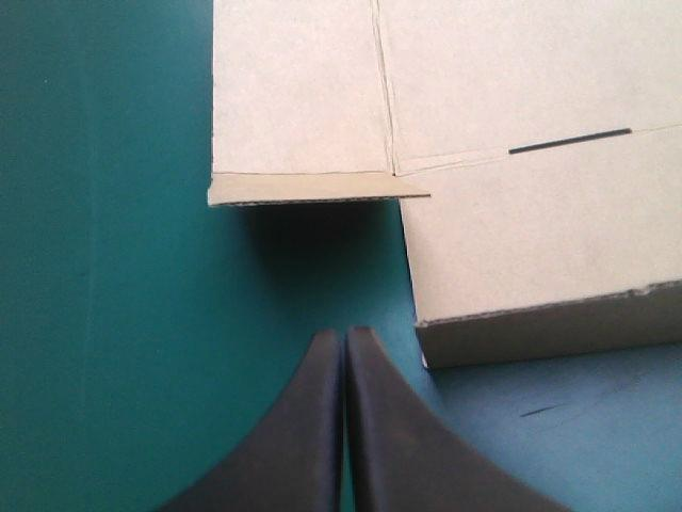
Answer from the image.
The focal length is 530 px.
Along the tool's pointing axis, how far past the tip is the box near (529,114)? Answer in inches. 7.1 inches
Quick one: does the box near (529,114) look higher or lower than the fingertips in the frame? higher
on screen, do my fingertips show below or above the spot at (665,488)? above
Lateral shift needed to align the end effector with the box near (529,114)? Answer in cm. 10.1 centimetres right
